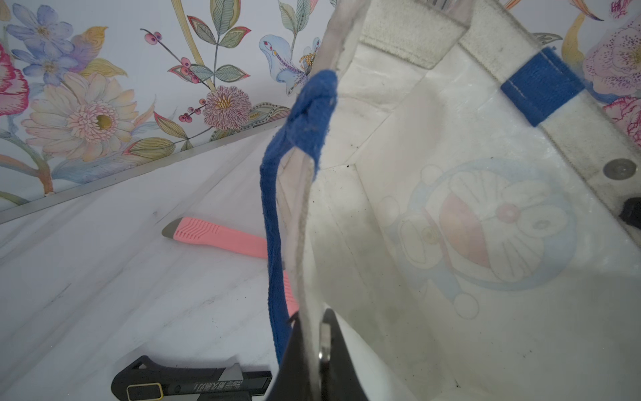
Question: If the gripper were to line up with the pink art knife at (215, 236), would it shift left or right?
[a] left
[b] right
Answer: a

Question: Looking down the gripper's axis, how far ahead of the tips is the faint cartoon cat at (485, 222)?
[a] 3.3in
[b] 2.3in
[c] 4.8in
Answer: c

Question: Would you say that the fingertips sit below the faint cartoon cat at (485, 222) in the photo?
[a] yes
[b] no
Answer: a

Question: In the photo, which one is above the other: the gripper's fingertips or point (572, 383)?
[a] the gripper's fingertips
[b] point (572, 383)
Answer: a

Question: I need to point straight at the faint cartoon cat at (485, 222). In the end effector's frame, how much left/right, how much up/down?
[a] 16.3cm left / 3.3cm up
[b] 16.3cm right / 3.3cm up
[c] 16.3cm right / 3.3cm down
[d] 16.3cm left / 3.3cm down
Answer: c

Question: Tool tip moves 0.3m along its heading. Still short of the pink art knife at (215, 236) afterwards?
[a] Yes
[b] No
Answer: b

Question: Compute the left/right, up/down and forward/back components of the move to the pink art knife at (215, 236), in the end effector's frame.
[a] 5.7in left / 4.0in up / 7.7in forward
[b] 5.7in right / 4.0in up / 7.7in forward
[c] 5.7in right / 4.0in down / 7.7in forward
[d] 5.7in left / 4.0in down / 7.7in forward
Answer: d

